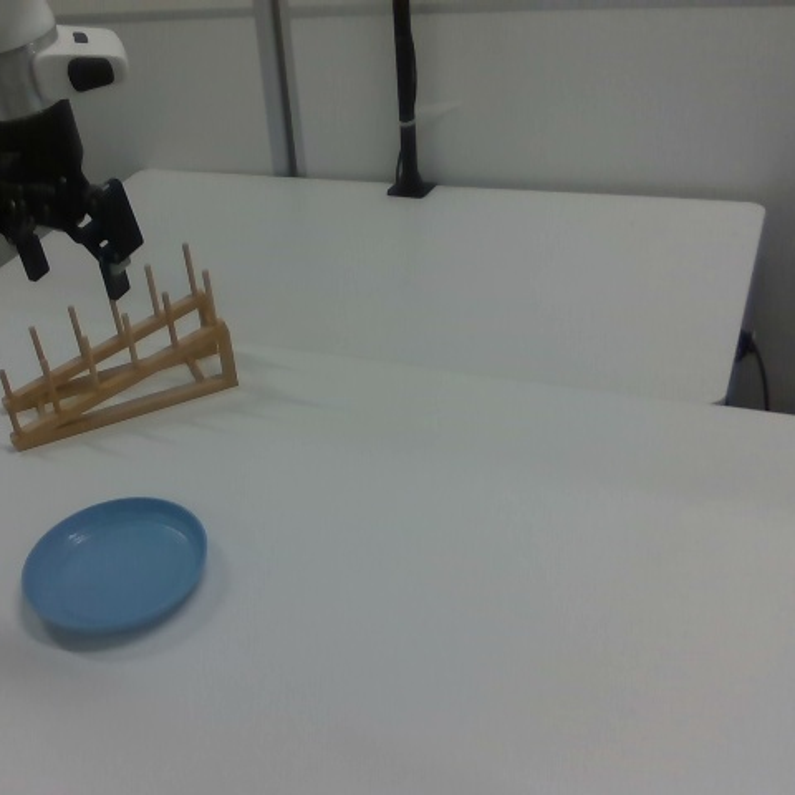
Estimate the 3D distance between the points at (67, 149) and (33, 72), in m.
0.07
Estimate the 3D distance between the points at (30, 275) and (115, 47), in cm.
22.6
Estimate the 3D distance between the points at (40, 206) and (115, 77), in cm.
12.2
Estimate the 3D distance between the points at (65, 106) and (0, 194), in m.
0.12
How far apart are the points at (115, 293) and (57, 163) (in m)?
0.12
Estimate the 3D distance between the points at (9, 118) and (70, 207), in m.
0.08
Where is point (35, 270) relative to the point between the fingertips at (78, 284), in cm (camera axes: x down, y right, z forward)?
-1.3, -4.0, 1.3
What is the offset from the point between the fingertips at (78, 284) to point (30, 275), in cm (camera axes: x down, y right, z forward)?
-0.8, -4.4, 1.0
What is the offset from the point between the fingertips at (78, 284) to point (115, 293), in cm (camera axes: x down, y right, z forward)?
1.2, 3.6, -3.4
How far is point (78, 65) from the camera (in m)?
0.72
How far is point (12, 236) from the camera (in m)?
0.85
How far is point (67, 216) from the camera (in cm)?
79.3
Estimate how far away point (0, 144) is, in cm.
74.5
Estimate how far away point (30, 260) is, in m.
0.87
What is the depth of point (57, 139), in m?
0.75
